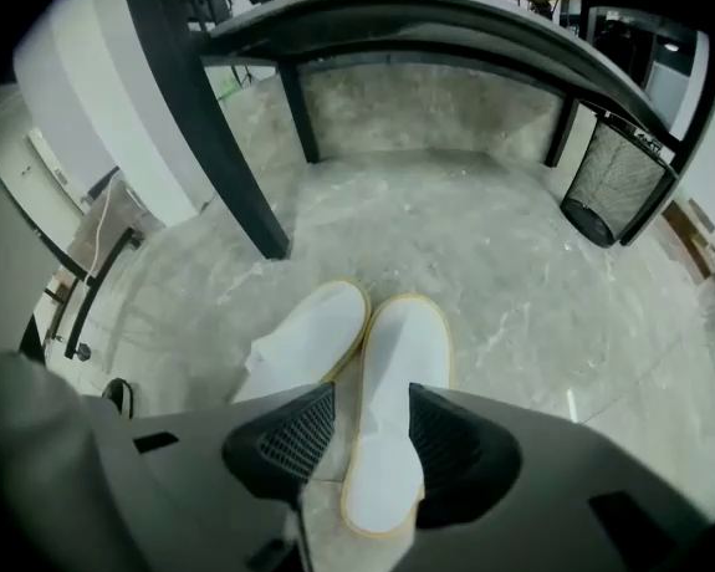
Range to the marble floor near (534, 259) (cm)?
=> 22.6
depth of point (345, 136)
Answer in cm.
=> 45.7
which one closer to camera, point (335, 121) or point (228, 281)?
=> point (228, 281)
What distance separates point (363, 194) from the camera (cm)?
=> 38.9
